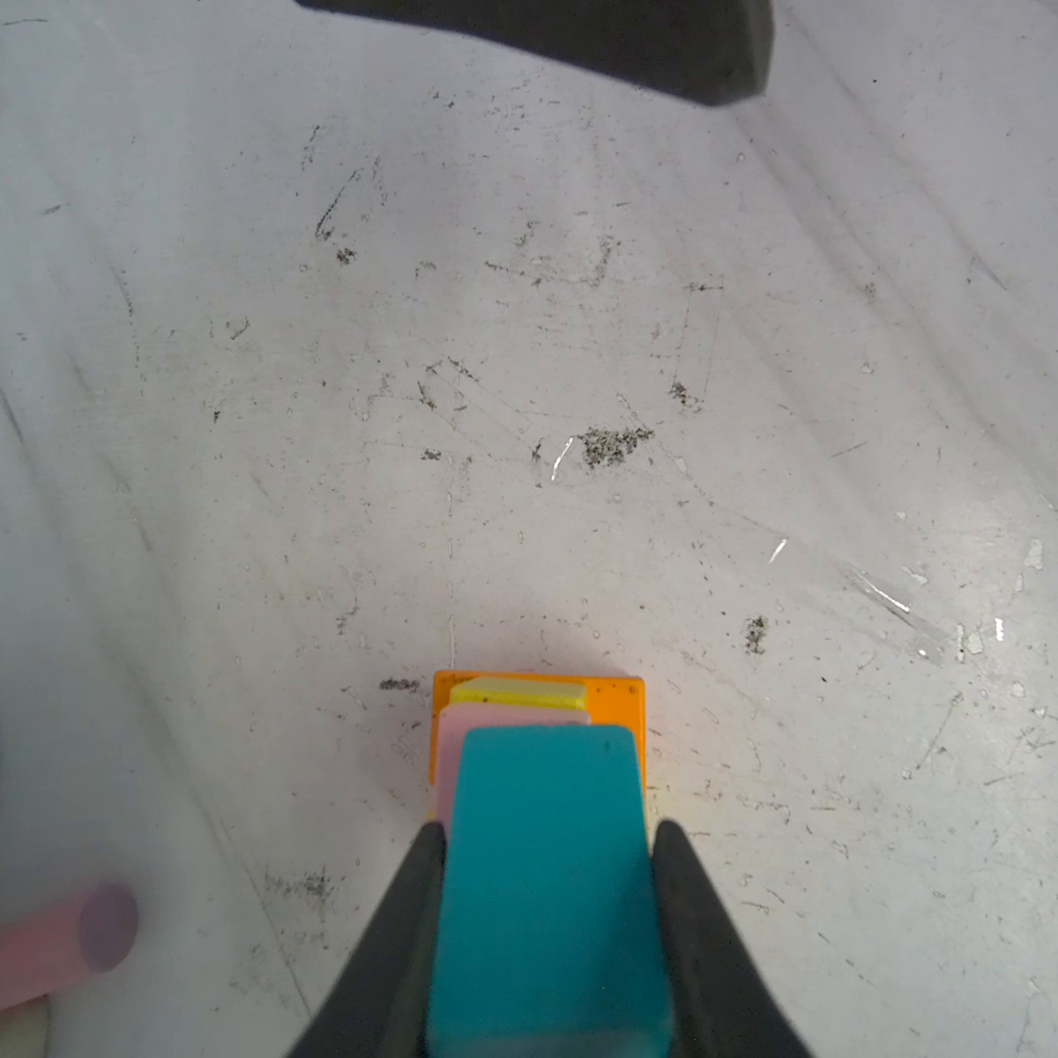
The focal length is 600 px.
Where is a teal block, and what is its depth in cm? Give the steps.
Pixel: (547, 953)
Edges: (443, 891), (652, 891)
Apparent span = 652 - 443 = 209 px
Physical span: about 2.8 cm
Distance = focal length * physical span / apparent span = 600 * 2.8 / 209 = 8.0 cm
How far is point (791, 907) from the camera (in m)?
0.196
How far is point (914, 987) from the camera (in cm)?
18.8
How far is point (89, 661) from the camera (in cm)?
24.2
